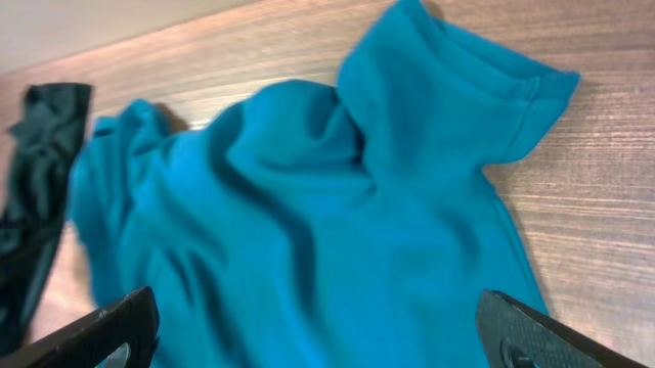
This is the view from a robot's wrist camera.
Ignoring left-right and up-down, how far ahead of the fingers along the gripper's axis is the blue T-shirt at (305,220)? [cm] Number only.
18.7
how far left-right is the blue T-shirt relative to the hand
[cm] Number only. Use signs: + is right.
-1.8
